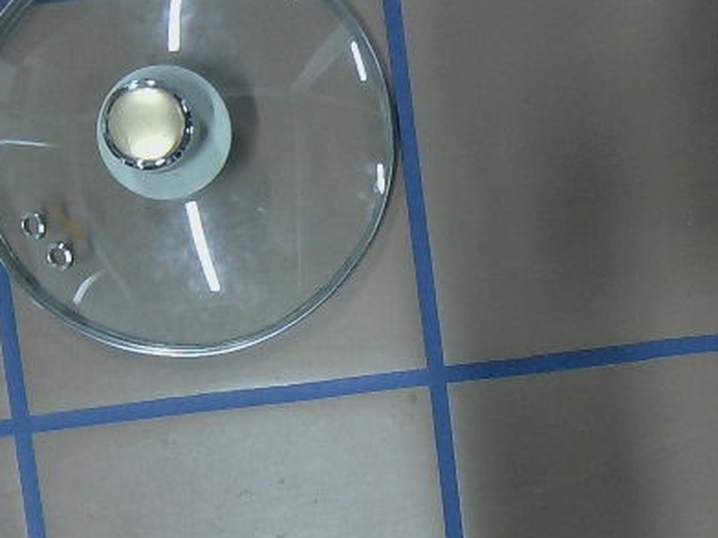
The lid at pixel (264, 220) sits 0.489 meters from the camera.
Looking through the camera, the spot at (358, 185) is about 0.484 meters away.
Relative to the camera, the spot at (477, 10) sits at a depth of 0.478 meters.
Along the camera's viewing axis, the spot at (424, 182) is 0.481 meters out.
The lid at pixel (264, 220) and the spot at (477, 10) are 0.168 meters apart.
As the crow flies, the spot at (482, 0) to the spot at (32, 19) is 0.251 meters.
